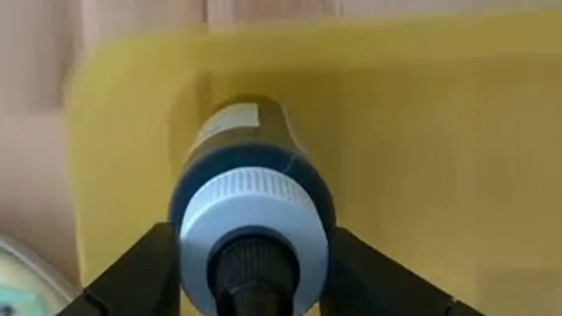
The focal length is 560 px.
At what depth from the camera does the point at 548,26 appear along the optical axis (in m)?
0.19

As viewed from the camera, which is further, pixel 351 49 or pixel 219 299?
pixel 351 49

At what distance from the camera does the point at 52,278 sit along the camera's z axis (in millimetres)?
189

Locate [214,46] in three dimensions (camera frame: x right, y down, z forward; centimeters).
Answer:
(-2.4, -3.9, 19.5)

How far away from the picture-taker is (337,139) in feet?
0.65

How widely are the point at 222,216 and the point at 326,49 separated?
0.364ft

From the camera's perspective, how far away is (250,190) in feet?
0.32

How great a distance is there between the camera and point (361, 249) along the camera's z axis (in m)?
0.10

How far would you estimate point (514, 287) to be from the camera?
0.20 m

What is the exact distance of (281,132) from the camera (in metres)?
0.13

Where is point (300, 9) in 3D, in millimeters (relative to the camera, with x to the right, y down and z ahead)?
(6, -50, 193)

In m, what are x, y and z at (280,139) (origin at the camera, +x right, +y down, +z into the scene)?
(-0.001, -0.004, 0.119)

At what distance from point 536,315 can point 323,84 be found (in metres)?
0.11

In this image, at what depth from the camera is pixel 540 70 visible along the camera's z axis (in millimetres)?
192

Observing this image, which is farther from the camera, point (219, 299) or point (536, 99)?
point (536, 99)

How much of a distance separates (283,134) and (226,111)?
0.03 m

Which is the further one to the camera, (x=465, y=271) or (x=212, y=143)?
(x=465, y=271)

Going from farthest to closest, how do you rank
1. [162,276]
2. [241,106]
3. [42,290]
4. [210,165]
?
[42,290] > [241,106] > [210,165] > [162,276]

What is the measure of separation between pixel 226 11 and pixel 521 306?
0.14 metres

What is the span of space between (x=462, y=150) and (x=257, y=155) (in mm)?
107

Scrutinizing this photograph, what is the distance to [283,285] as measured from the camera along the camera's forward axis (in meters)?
0.09

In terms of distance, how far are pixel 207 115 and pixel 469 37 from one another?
9.0 cm

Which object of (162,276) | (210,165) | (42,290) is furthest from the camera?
(42,290)
